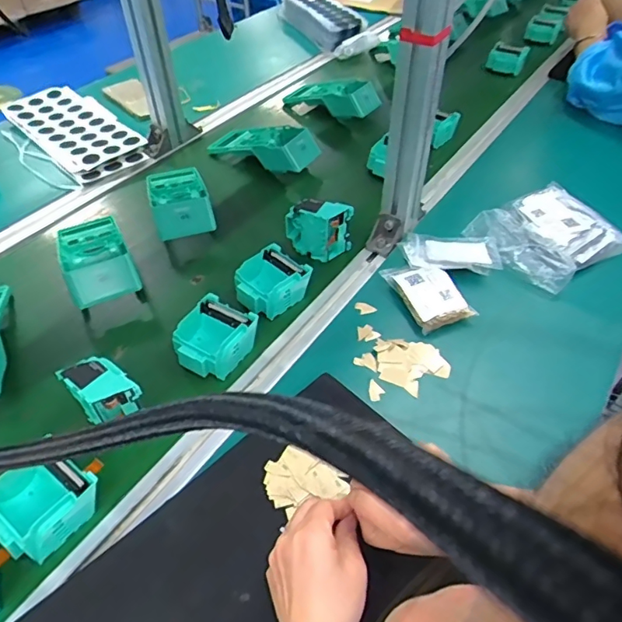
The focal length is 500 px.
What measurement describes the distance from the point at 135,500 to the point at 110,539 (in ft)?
0.12

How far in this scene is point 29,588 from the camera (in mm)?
412

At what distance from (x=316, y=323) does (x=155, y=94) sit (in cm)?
50.2

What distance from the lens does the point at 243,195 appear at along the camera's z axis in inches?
32.17

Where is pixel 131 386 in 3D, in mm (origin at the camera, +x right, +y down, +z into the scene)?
(-166, 69, 461)

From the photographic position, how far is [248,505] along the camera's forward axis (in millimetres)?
441

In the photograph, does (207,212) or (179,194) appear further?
(179,194)

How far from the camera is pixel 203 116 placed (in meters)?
0.97

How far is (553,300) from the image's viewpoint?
60.8 cm

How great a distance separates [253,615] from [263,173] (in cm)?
64.4

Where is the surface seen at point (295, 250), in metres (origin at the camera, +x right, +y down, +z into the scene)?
(-0.022, -0.083, 0.688)

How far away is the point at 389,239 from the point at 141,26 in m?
0.48

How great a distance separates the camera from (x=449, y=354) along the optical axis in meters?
0.56

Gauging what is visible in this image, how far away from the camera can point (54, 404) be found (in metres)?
0.52

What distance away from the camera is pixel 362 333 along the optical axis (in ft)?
1.92

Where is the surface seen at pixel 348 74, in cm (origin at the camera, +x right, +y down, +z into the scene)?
(8.5, -53.0, 111.4)

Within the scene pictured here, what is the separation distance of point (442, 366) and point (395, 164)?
0.875ft

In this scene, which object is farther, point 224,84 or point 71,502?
point 224,84

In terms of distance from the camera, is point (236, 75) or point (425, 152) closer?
point (425, 152)

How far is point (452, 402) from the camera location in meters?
0.53

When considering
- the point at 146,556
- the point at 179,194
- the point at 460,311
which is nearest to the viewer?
the point at 146,556

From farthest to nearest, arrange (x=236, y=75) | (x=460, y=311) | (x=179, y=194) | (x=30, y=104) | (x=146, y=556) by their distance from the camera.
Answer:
(x=236, y=75) > (x=30, y=104) > (x=179, y=194) > (x=460, y=311) > (x=146, y=556)

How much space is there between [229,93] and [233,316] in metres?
1.80
